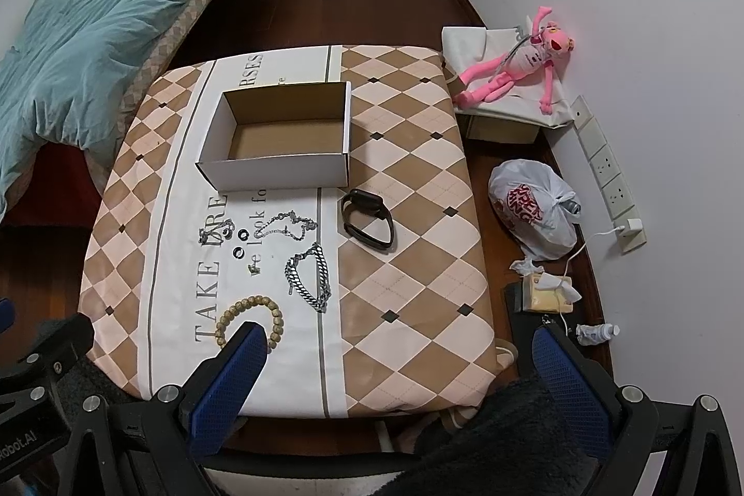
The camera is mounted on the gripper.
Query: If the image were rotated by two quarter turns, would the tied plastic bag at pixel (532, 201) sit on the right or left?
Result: left
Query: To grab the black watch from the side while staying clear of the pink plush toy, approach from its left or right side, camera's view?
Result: left
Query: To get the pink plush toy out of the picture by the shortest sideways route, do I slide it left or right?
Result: right
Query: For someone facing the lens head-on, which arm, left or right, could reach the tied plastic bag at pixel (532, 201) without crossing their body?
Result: left
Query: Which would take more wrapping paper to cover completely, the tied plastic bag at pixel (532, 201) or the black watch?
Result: the tied plastic bag
